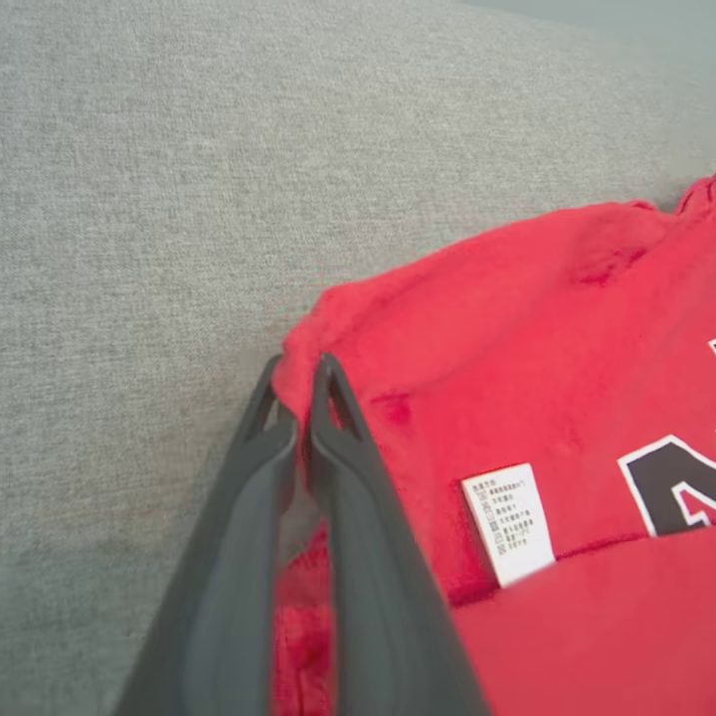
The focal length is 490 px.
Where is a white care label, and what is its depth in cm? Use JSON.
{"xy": [502, 495], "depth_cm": 14.2}
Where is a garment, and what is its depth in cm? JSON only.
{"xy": [609, 344], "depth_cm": 17.6}
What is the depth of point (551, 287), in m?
0.176
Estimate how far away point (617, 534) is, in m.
0.151
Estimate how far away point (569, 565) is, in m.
0.139
